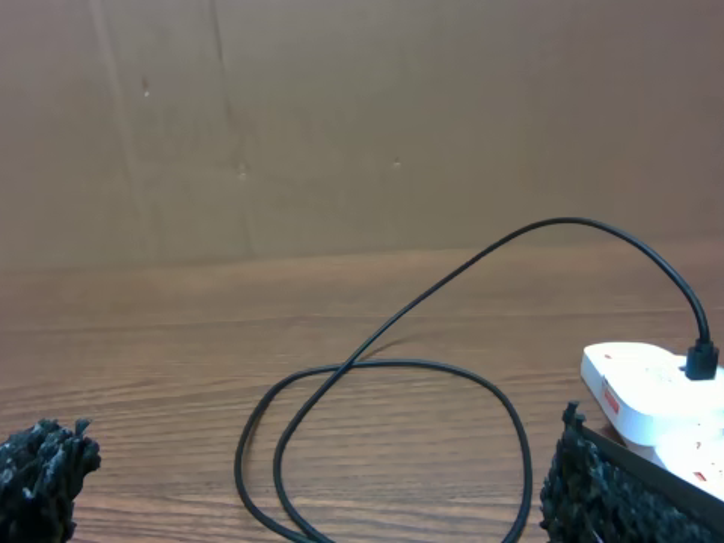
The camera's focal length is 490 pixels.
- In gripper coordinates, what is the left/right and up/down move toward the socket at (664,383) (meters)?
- 0.200 m to the right / 0.107 m down
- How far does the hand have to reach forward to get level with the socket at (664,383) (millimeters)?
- 160 mm
